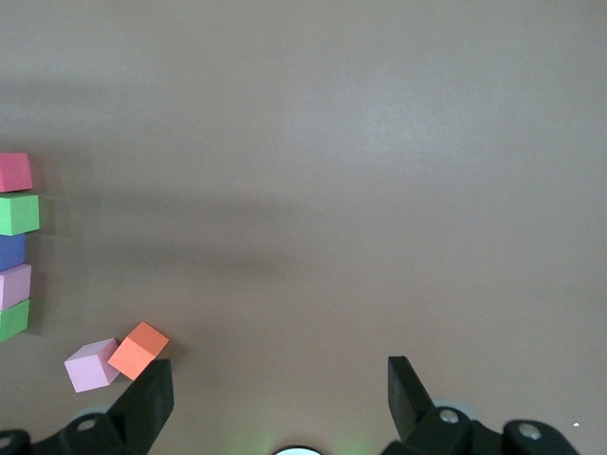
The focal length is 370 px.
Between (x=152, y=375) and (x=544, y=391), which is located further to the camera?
(x=544, y=391)

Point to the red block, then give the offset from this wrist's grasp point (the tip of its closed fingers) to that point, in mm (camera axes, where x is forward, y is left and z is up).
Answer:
(14,171), offset (429, 464, 154)

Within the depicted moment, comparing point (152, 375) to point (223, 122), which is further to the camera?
point (223, 122)

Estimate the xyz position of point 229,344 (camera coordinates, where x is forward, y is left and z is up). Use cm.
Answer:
(67.1, 13.9, -21.2)

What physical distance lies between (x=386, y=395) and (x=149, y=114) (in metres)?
0.645

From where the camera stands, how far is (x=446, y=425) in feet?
0.329

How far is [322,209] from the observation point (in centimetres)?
61.0

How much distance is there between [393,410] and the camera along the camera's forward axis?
0.141 meters

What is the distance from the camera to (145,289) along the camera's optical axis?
2.159 feet

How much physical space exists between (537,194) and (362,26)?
1.257 feet

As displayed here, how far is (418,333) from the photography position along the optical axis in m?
0.646

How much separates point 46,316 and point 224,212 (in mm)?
400

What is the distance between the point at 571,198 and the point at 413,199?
0.824 ft

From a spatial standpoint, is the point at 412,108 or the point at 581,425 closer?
the point at 412,108

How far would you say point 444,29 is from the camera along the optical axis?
0.544 m

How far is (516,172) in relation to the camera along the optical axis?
58.1 centimetres

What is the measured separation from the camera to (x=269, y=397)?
2.261 ft

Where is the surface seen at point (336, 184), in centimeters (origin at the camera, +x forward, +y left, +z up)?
(60.1, -4.9, 7.3)
